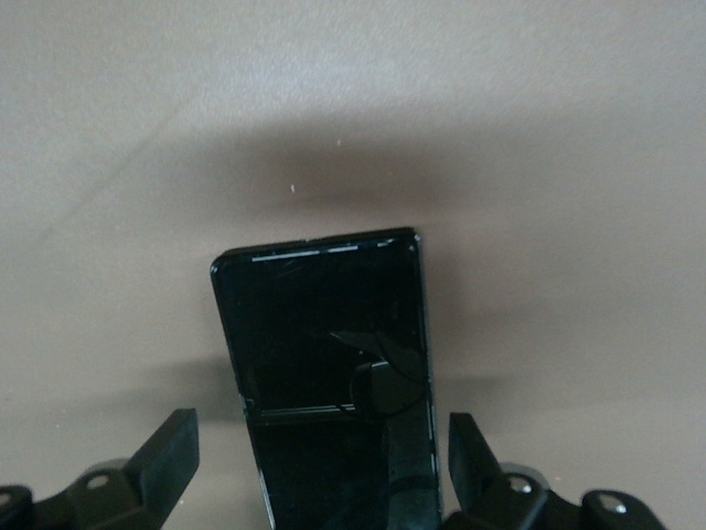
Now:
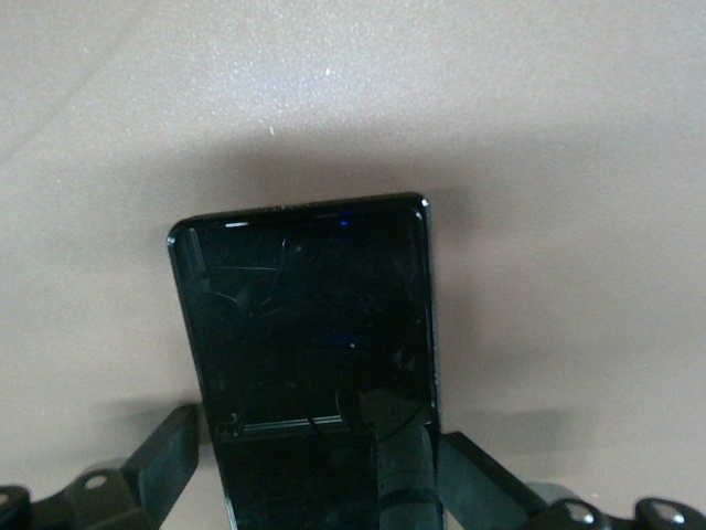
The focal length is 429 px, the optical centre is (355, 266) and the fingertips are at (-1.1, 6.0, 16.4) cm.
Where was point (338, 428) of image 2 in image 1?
[352, 416]
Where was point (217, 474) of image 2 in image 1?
[251, 449]
